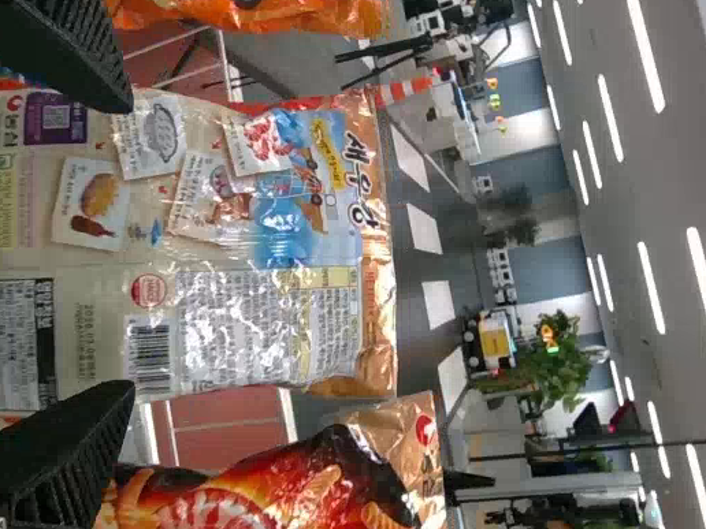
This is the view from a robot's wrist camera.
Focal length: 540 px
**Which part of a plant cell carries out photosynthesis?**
The chloroplast

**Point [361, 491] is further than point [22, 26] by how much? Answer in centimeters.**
13.6

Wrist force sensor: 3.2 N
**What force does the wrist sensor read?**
The wrist sensor reads 3.2 N.

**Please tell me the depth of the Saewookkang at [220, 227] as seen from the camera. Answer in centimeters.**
25.0

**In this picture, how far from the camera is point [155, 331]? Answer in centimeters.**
24.1

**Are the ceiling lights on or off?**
On

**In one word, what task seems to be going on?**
Grasping

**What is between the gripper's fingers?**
A snack bag

